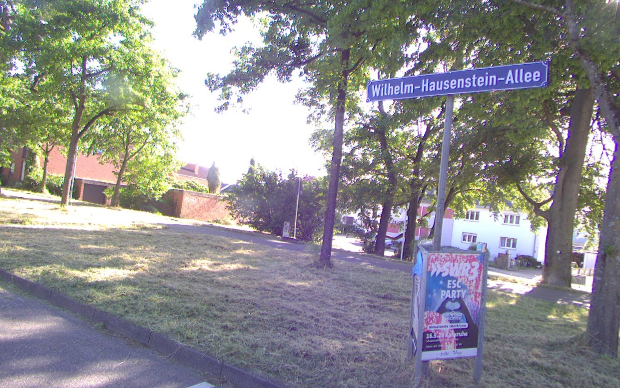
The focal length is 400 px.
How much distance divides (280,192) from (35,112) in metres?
13.1

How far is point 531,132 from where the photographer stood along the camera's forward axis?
7596 mm

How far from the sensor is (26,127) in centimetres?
1868

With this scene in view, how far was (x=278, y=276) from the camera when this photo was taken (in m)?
7.88

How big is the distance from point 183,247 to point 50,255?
406 cm

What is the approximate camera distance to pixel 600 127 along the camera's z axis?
507 centimetres

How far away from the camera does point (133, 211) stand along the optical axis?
26643 mm

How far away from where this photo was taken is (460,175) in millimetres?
21320

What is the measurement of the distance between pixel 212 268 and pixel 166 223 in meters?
13.8

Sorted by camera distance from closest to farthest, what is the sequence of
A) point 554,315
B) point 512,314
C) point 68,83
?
point 512,314
point 554,315
point 68,83

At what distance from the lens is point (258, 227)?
76.8 ft

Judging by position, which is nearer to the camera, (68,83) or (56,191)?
(68,83)

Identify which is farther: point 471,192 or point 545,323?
point 471,192

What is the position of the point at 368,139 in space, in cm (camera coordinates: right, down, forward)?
(366, -328, 2582)

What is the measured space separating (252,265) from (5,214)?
993cm

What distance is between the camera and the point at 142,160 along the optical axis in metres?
30.5

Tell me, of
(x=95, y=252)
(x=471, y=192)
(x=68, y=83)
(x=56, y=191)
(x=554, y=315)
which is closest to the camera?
(x=95, y=252)

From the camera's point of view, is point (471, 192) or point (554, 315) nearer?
point (554, 315)

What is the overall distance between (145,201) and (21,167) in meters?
20.7

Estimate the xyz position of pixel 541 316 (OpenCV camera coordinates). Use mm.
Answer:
(4367, 2243, 7736)

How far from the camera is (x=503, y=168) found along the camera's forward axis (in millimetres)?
18099

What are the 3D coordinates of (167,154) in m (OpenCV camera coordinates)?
(-10.03, -2.63, 28.13)

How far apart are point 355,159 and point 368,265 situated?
12.6 metres
